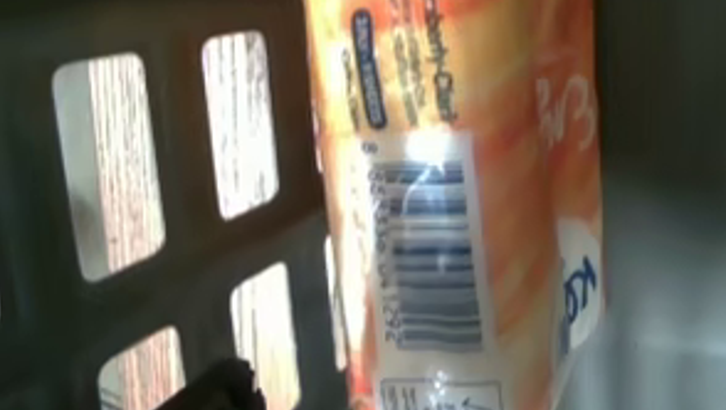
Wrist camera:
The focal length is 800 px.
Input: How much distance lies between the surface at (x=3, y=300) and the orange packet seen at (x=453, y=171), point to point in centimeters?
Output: 5 centimeters.
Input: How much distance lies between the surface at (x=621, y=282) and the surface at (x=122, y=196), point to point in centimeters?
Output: 9 centimeters.
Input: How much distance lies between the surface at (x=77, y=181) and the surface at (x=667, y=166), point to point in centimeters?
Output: 9 centimeters.
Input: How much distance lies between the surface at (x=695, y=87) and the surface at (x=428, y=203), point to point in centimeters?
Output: 6 centimeters.
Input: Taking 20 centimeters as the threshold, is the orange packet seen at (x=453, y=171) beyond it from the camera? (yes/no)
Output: No.
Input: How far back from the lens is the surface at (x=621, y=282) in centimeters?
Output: 15 centimeters.
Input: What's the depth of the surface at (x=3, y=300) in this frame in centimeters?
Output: 9 centimeters.
